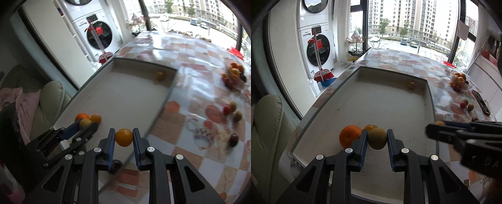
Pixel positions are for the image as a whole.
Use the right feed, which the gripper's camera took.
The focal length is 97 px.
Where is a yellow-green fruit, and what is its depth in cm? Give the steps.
Pixel: (377, 138)
Opposite edges: (377, 127), (377, 150)
Size in pixels = 150 - 127 = 23 px
Actual size ≈ 2.7 cm
Depth = focal length · actual size / size in pixels = 97 · 2.7 / 23 = 11.4 cm
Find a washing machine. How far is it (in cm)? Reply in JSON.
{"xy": [324, 53], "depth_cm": 112.8}
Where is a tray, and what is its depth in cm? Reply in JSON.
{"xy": [389, 100], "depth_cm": 22.1}
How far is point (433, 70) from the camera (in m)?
0.391
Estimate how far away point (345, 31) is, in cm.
119.4
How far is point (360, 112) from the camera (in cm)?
19.1
